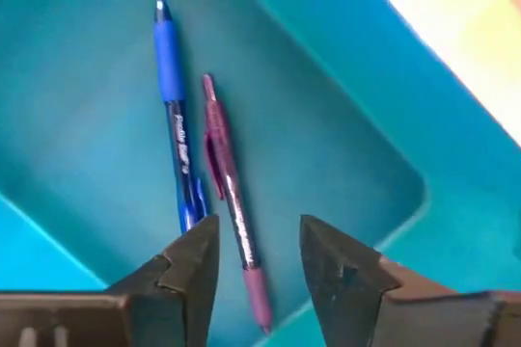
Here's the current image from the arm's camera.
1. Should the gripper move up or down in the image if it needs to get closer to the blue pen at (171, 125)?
Up
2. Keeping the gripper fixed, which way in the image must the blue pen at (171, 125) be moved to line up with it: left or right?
Right
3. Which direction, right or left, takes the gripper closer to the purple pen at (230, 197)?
Left
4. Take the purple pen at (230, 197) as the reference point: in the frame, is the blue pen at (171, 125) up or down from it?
Up
